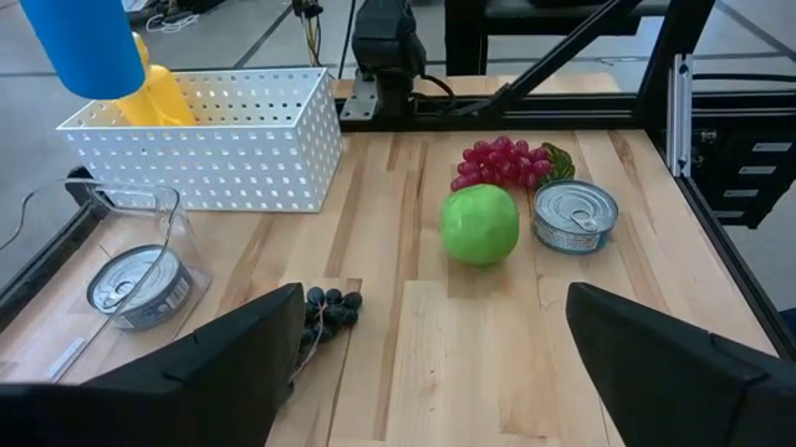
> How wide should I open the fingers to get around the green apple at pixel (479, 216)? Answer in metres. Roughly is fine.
0.08 metres
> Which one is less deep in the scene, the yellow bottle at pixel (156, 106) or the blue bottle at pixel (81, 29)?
the blue bottle
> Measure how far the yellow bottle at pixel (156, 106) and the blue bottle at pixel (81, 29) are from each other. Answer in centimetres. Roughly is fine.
12 centimetres
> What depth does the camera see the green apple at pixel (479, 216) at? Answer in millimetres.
375 millimetres
